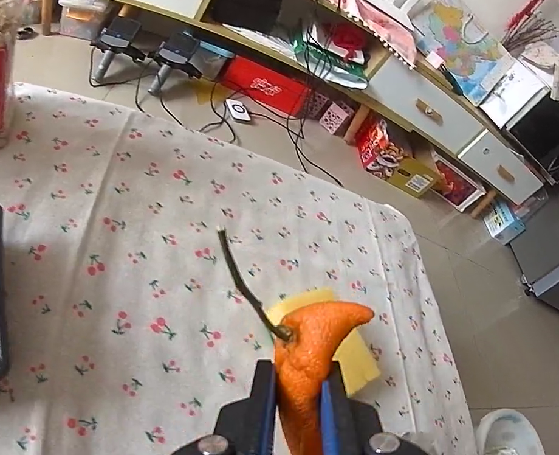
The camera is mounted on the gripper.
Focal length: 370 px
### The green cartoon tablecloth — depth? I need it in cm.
I can't spot any green cartoon tablecloth.

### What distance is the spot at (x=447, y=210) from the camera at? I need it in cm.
Approximately 143.7 cm.

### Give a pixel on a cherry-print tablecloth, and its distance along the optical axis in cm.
(x=118, y=274), 24.2 cm

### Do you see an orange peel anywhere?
Yes

